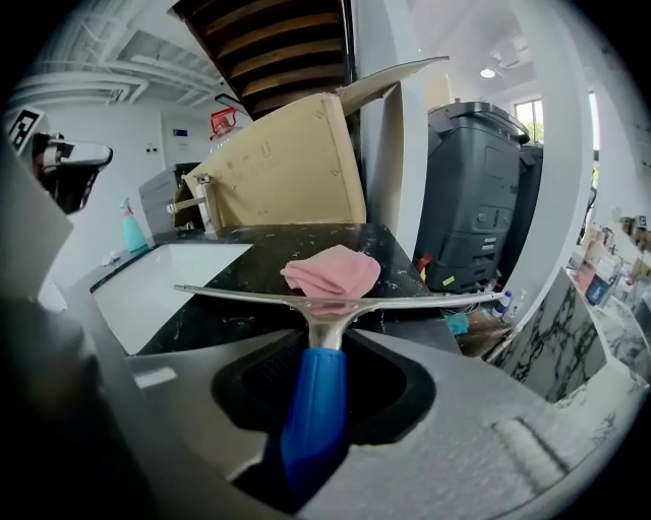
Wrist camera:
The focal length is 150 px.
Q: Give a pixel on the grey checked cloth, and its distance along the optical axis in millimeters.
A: no grey checked cloth in view
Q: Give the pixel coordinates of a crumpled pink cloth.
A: (x=331, y=271)
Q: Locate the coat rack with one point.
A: coat rack not visible
